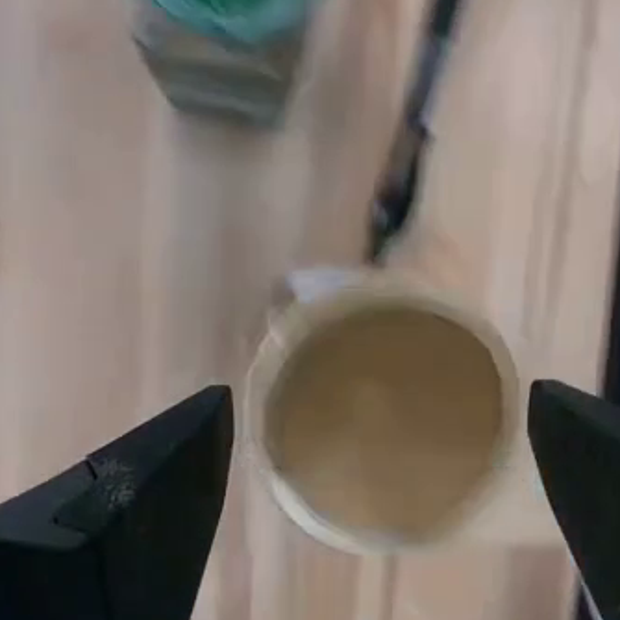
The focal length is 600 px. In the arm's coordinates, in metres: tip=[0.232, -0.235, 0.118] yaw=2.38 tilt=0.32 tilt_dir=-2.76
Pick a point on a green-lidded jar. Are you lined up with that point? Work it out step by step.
Green-lidded jar: pixel (223, 12)
Spot straight below the gripper: (354, 385)
Gap right in the picture ≈ -0.026 m
Gap up in the picture ≈ 0.076 m
Picture right, in the arm's axes = (cos(yaw), sin(yaw)) = (cos(2.38), sin(2.38)) = (-0.724, 0.690)
Picture up, in the arm's axes = (-sin(yaw), cos(yaw)) = (-0.690, -0.724)
Move = gap right × picture right + gap up × picture up = -0.026 × (-0.724, 0.690) + 0.076 × (-0.690, -0.724) = (-0.034, -0.073) m
Target = tip + move = (0.232, -0.235) + (-0.034, -0.073) = (0.198, -0.308) m
Distance to move = √((-0.034)² + (-0.073)²) = 0.081 m
Lined up (within 0.02 m)? 0.081 ≥ 0.02, so no
